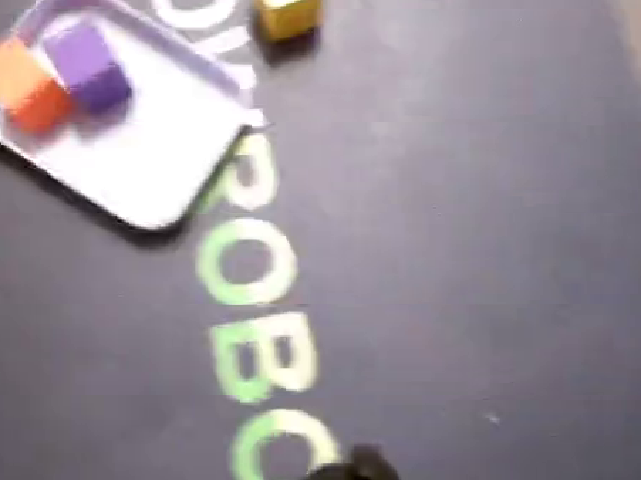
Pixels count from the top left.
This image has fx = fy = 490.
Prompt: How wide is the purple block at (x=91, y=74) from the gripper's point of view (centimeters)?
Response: 2.3

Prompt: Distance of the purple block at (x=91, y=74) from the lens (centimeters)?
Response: 19.8

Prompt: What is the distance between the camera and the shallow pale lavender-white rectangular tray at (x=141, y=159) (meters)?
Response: 0.219

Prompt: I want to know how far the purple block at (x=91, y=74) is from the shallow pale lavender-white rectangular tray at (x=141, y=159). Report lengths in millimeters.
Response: 39

